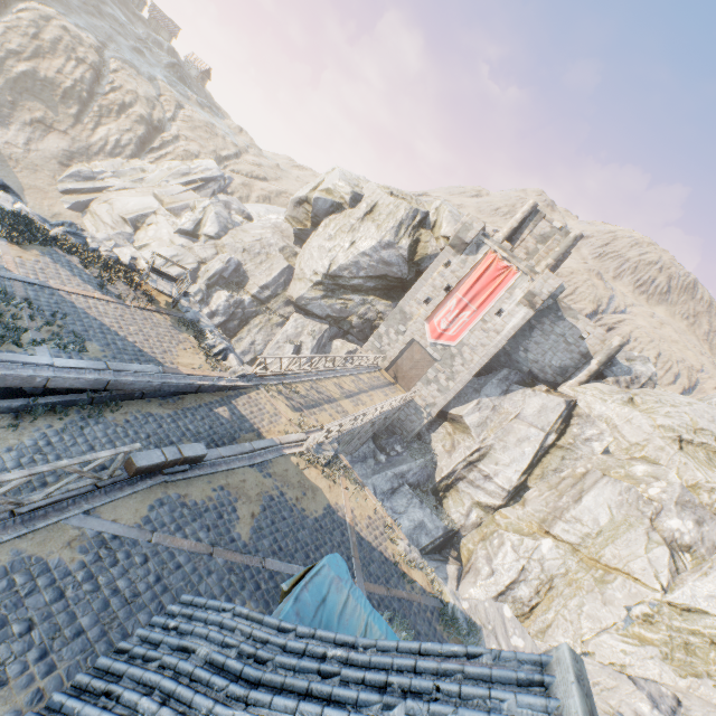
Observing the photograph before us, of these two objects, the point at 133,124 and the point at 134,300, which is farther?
the point at 133,124

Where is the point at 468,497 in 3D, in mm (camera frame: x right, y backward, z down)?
(8215, -26688, 10383)

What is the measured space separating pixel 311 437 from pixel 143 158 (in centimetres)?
4950

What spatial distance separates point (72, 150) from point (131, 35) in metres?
48.5

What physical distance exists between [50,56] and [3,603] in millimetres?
61002

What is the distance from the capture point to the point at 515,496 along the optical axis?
25.7 metres

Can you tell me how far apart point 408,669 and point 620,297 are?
8375 centimetres

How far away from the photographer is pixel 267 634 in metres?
3.39

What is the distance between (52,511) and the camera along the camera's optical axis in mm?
7055

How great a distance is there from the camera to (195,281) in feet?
115

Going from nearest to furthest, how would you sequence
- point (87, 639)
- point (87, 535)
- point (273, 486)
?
1. point (87, 639)
2. point (87, 535)
3. point (273, 486)

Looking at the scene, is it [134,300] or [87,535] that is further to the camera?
[134,300]

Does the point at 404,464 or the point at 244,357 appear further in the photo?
the point at 244,357

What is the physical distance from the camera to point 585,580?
18766mm

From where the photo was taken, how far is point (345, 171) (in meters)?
41.0

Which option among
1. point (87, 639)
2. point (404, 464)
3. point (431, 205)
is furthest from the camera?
point (431, 205)

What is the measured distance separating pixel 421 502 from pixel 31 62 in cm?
6072

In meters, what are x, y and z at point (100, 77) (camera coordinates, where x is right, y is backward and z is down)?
(-34.26, -47.56, -37.23)

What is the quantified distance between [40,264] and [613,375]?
119ft

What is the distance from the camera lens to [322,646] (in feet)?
10.4

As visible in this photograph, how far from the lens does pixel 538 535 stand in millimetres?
21938

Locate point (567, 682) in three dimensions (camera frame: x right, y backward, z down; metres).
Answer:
(1.45, -2.48, 2.25)

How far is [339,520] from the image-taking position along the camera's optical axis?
41.2 ft
